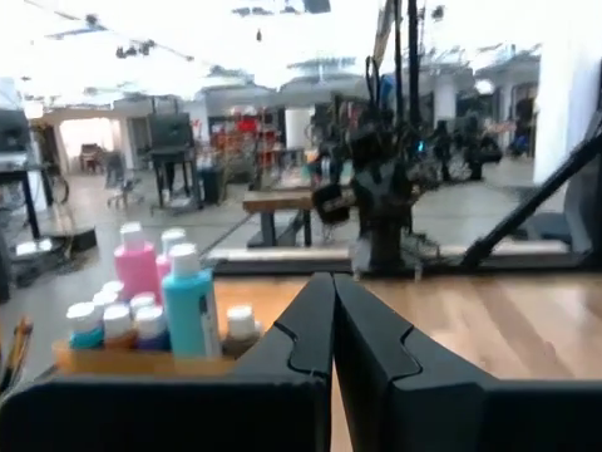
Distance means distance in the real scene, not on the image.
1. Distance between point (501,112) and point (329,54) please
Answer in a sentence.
The distance is about 1.95 m.
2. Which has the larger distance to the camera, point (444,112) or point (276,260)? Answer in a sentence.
Point (444,112) is deeper.
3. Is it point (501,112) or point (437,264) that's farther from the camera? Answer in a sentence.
Point (501,112), it's more distant.
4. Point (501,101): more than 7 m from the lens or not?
no
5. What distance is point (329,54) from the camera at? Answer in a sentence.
I'd estimate 4.48 m.
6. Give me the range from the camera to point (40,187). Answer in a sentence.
Its depth is about 4.11 m.
